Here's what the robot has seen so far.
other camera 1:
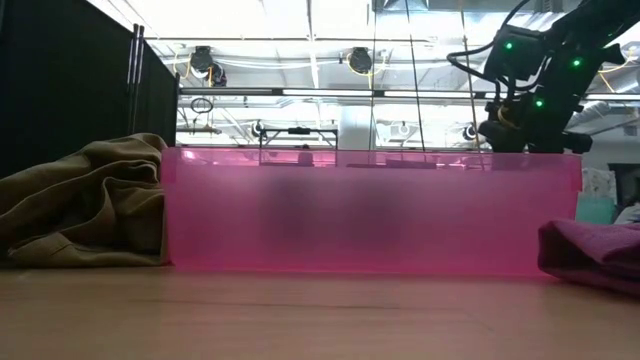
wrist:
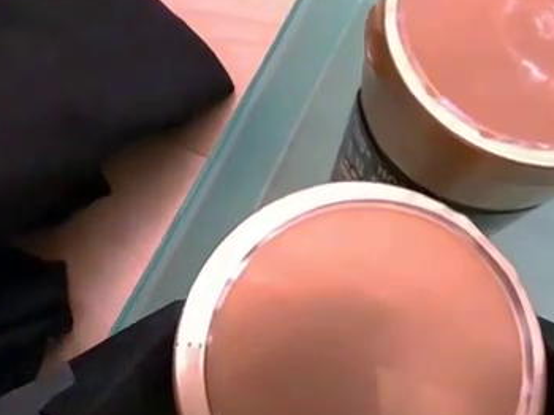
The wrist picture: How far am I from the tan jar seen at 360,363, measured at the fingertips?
3.6 cm

